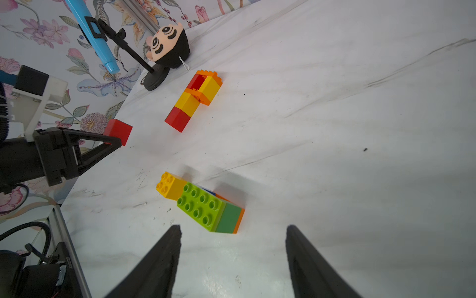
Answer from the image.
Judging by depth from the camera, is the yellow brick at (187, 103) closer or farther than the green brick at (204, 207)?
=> farther
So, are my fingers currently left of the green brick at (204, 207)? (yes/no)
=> No
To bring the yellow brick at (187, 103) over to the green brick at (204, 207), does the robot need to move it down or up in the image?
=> down
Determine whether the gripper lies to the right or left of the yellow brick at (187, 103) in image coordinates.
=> right
